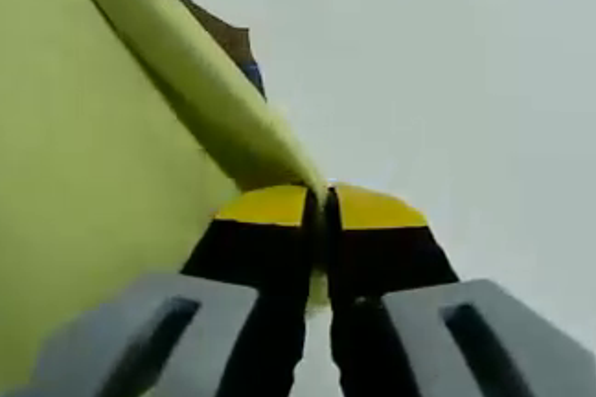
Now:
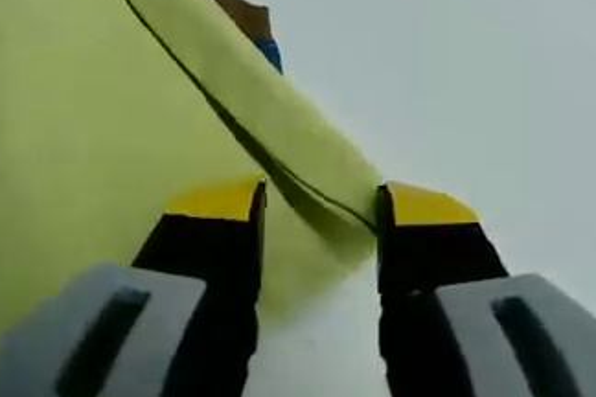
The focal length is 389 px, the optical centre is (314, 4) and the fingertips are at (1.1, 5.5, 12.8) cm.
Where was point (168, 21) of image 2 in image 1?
[149, 41]
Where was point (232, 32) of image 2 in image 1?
[215, 53]
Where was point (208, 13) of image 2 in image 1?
[190, 34]
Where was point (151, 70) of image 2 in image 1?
[132, 89]
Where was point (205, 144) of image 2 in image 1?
[185, 170]
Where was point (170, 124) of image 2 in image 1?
[150, 151]
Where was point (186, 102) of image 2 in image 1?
[166, 123]
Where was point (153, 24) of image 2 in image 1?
[134, 44]
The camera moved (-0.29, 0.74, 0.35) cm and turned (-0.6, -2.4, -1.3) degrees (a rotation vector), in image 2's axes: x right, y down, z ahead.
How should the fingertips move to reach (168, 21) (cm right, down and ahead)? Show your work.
Same point in image 1: (149, 41)
Lens distortion: too large to triangulate
Depth ≈ 16.4 cm
Right of the camera ≈ -6.5 cm
Down from the camera ≈ 0.7 cm
From the fingertips = (right, down, depth) − fingertips = (-6.5, 0.7, 16.4) − (1.1, 5.5, 12.8) = (-7.6, -4.8, 3.6) cm
Is that point where the fingertips would close? no
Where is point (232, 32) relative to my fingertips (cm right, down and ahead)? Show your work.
Same point in image 1: (215, 53)
Lens distortion: too large to triangulate
Depth ≈ 15.7 cm
Right of the camera = (x − centre x) × depth / focal length = (232 − 314) × 15.7 / 389 = -3.3 cm
Down from the camera = (y − centre y) × depth / focal length = (32 − 4) × 15.7 / 389 = 1.1 cm
From the fingertips = (right, down, depth) − fingertips = (-3.3, 1.1, 15.7) − (1.1, 5.5, 12.8) = (-4.4, -4.4, 2.9) cm
Is that point where the fingertips would close? no
